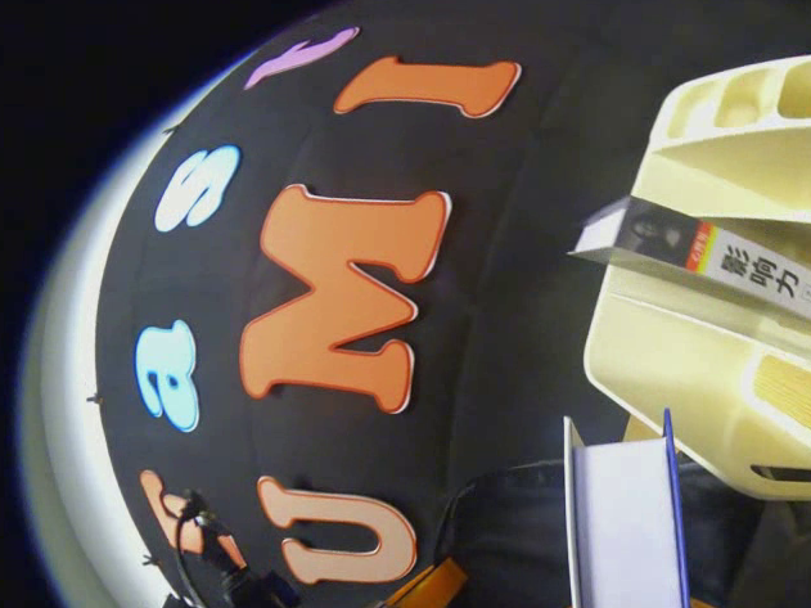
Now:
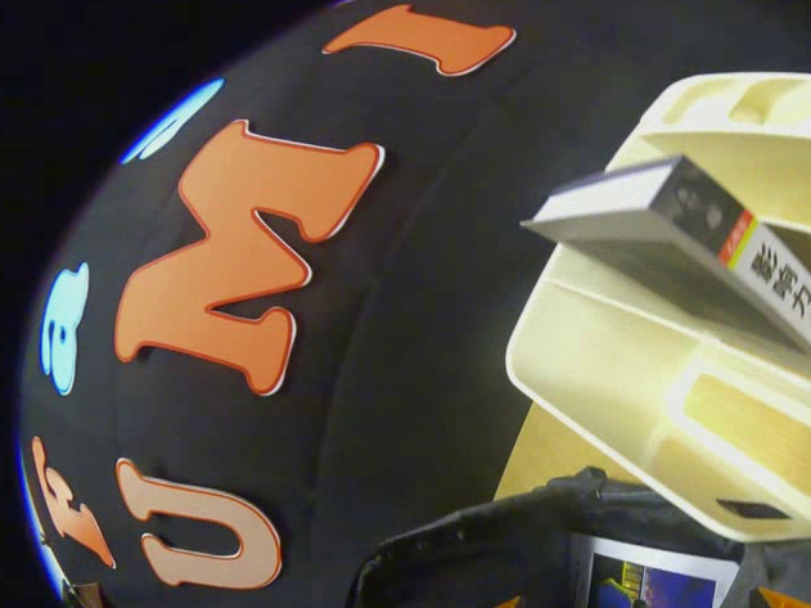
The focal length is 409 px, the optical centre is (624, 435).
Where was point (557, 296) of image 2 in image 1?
[619, 306]
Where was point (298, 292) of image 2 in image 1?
[409, 325]
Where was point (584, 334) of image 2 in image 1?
[653, 334]
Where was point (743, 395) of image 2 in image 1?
[801, 371]
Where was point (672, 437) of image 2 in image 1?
[746, 416]
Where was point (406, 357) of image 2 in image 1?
[516, 369]
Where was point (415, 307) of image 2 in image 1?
[515, 326]
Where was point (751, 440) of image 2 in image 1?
[810, 412]
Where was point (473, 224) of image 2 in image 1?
[549, 247]
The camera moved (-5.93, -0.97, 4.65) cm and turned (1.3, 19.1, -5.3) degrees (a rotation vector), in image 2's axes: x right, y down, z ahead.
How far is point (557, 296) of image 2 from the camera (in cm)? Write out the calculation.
In image 1: (619, 306)
Lens distortion: too large to triangulate
Depth: about 30.3 cm
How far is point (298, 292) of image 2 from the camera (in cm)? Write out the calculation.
In image 1: (409, 325)
Lens distortion: too large to triangulate
Depth: about 35.6 cm
